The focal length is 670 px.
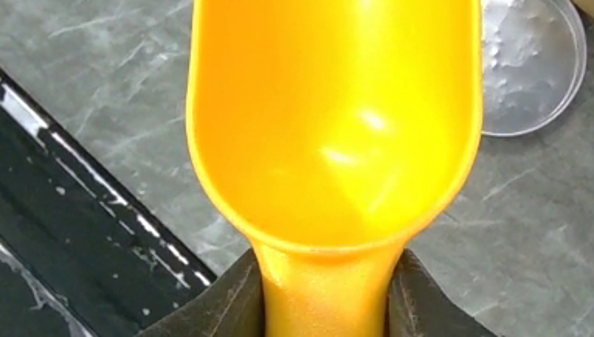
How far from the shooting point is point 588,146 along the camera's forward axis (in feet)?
1.068

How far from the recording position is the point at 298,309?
0.390 feet

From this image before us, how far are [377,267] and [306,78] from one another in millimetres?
51

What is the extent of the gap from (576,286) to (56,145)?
10.91 inches

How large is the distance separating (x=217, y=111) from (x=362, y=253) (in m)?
0.043

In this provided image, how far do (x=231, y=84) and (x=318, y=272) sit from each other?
4.6 centimetres

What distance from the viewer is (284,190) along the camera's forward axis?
13.9 cm

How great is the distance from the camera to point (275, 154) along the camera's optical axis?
144mm

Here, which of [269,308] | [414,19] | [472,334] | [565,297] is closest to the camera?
[472,334]

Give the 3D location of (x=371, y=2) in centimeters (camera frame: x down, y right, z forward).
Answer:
(-3.7, 1.7, 15.2)

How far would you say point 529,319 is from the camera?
1.057ft

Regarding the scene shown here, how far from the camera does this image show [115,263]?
356mm

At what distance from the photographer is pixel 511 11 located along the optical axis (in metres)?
0.337

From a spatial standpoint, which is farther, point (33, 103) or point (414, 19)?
point (33, 103)

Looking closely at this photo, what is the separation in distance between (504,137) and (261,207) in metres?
0.233

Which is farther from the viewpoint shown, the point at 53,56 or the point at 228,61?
the point at 53,56

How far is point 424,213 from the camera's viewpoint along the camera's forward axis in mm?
123

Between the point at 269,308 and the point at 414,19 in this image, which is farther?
the point at 414,19

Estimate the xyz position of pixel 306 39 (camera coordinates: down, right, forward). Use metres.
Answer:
(-0.029, 0.002, 0.152)

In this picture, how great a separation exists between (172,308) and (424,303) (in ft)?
0.865

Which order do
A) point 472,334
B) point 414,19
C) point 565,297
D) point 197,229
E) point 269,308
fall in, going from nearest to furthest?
1. point 472,334
2. point 269,308
3. point 414,19
4. point 565,297
5. point 197,229

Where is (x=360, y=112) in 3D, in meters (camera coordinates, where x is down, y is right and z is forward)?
(-0.013, 0.015, 0.152)

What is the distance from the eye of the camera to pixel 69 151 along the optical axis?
36.6cm
